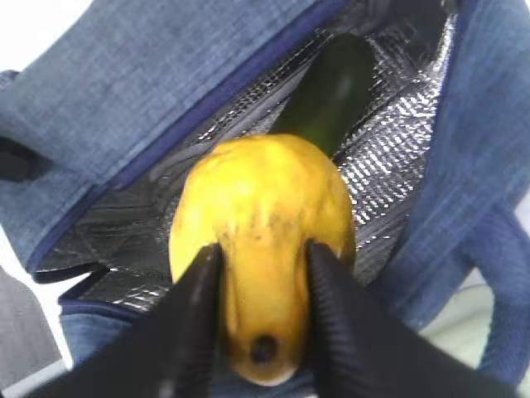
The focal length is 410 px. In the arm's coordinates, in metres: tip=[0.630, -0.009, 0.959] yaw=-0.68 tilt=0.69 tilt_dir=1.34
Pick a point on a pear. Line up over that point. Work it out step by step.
Pear: pixel (261, 240)
Going straight down, the gripper lands at: (262, 269)
Error right in the picture ≈ 0.005 m
Error up in the picture ≈ 0.007 m
Picture right, in the arm's axes = (cos(yaw), sin(yaw)) = (cos(-0.68), sin(-0.68)) = (0.778, -0.629)
Picture up, in the arm's axes = (-sin(yaw), cos(yaw)) = (0.629, 0.778)
Move = error right * picture right + error up * picture up = 0.005 * (0.778, -0.629) + 0.007 * (0.629, 0.778) = (0.008, 0.002) m
New position = tip + move = (0.630, -0.009) + (0.008, 0.002) = (0.638, -0.007) m
Distance to move = sqrt(0.008^2 + 0.002^2) = 0.008 m
Already lined up (within 0.02 m)? 0.008 < 0.02, so yes
